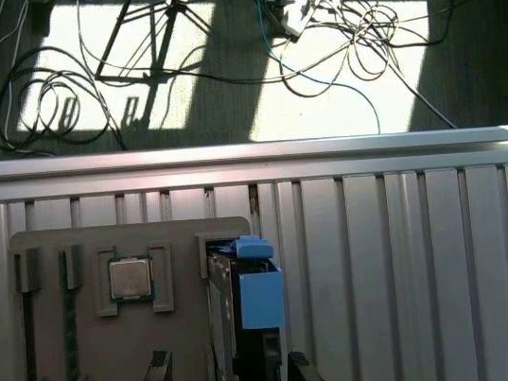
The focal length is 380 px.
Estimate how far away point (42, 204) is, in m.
0.33
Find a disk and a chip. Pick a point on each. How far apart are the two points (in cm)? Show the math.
Disk: at (259, 295), depth ≈ 17.7 cm
Chip: at (130, 277), depth ≈ 31.2 cm
Offset in the image plane ≈ 9.0 cm
Depth offset = 31.2 - 17.7 = 13.5 cm
Straight-line distance = √(offset in the image plane² + depth offset²) = √(9.0² + 13.5²) = 16.2 cm
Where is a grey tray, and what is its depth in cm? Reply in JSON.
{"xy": [47, 273], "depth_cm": 31.6}
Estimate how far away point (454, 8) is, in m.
1.25
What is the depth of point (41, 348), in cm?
31.6
